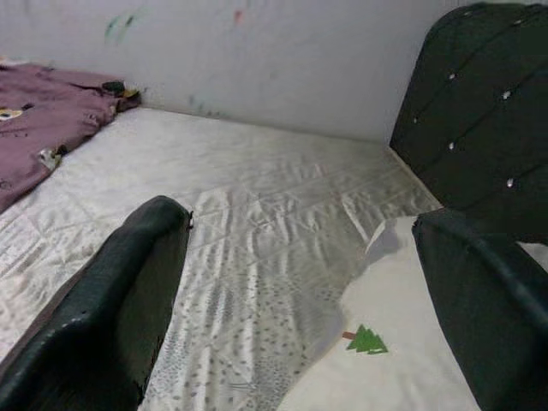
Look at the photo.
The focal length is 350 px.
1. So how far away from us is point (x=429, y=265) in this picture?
9.6 cm
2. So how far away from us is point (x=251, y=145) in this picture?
117.3 cm
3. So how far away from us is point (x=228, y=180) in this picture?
94.2 cm
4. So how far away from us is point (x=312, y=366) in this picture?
40.3 cm
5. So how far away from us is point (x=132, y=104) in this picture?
127.3 cm
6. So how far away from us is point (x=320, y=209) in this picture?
89.7 cm
